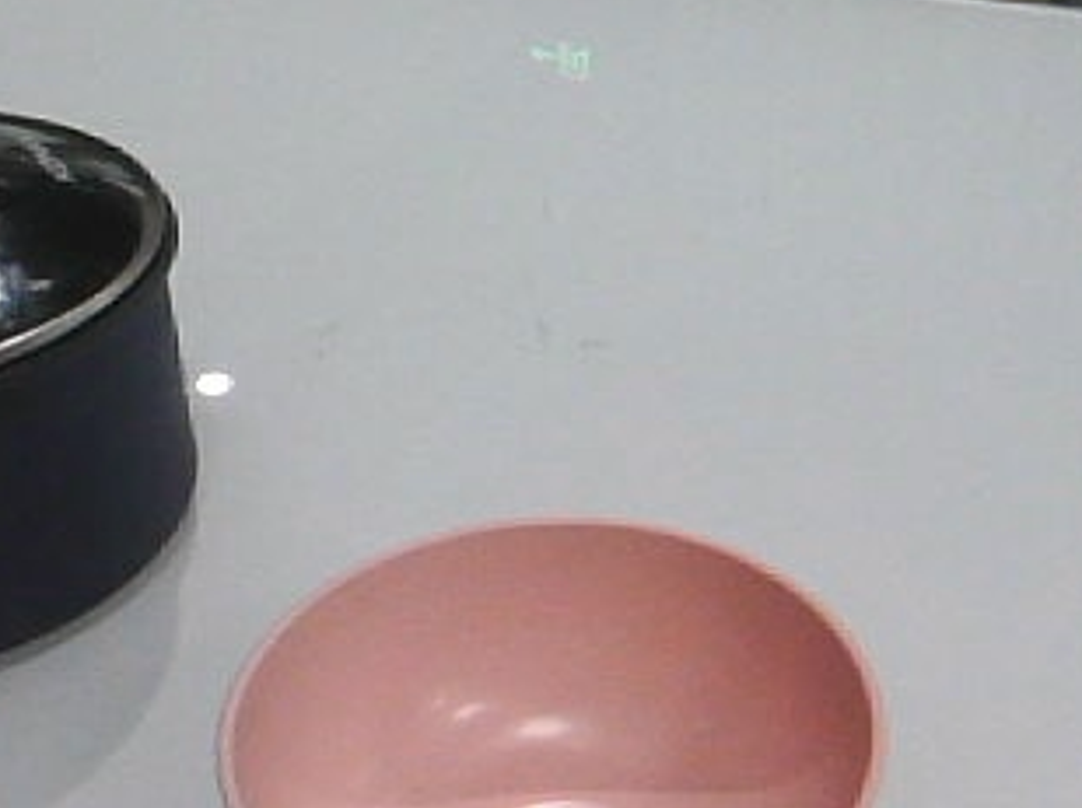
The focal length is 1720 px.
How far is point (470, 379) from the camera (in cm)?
57.4
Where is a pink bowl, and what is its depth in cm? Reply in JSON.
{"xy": [583, 680], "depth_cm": 40.9}
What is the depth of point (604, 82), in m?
0.790
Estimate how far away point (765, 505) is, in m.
0.514
